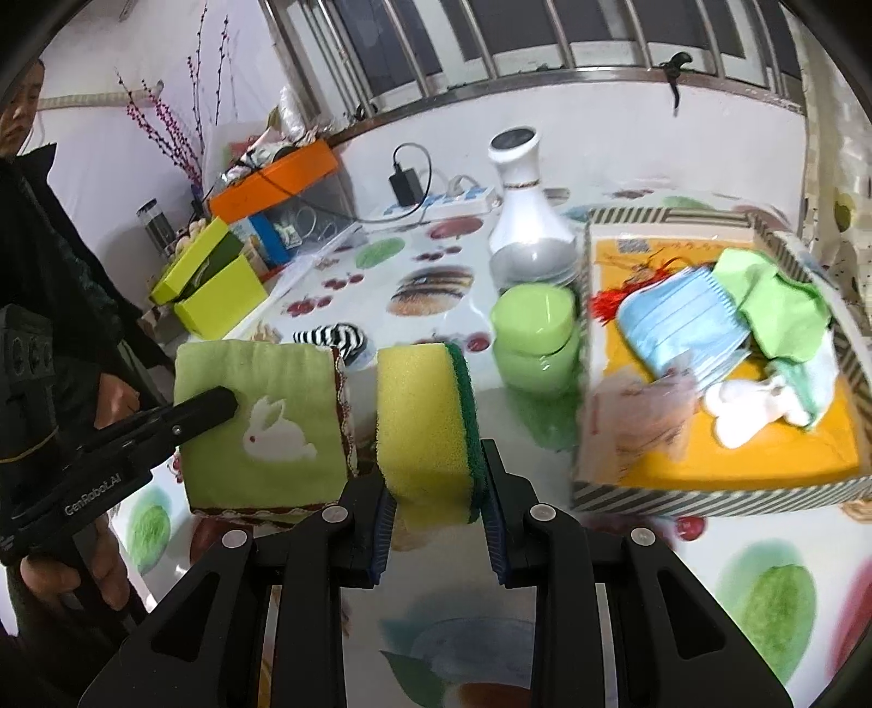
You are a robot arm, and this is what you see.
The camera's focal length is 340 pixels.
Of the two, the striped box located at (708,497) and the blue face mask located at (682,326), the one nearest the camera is the striped box.
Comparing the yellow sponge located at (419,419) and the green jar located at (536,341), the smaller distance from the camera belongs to the yellow sponge.
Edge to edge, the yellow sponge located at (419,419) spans 2.8 centimetres.
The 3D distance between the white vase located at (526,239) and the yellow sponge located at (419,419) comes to 23.0 centimetres.
